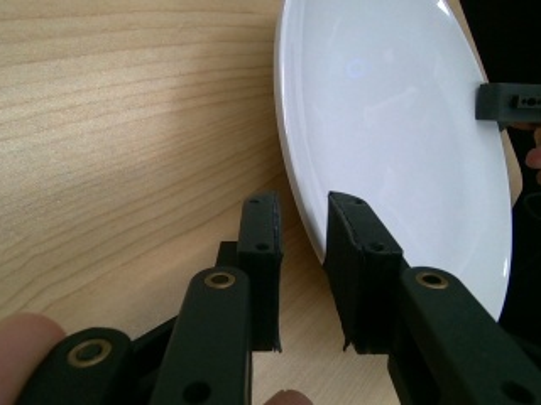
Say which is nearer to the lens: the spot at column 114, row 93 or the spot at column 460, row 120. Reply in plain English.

the spot at column 114, row 93

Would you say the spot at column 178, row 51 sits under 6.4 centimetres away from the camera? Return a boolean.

false

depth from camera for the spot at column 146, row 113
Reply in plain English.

Roughly 12.7 centimetres.

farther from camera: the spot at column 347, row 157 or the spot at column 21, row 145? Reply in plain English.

It's the spot at column 347, row 157.

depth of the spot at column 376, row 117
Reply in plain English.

19.2 centimetres from the camera.

